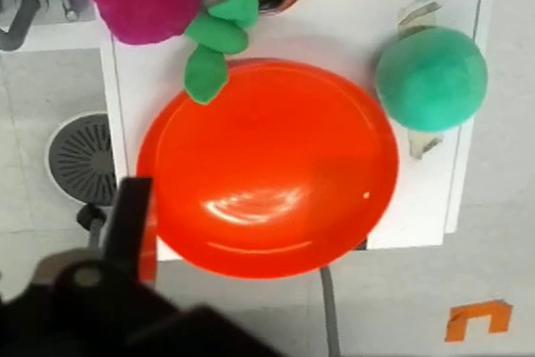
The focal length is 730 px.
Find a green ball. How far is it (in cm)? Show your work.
Location: (433, 80)
Opposite edges: (379, 102), (482, 56)
Span in the image = √((482 - 379)² + (102 - 56)²) = 113 px
True span ≈ 6.8 cm
Distance from the camera = focal length · true span / span in the image = 730 · 6.8 / 113 = 43.9 cm
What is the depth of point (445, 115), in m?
0.454
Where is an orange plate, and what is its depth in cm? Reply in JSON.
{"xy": [269, 162], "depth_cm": 53.0}
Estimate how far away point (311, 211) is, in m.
0.553
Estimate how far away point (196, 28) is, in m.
0.450
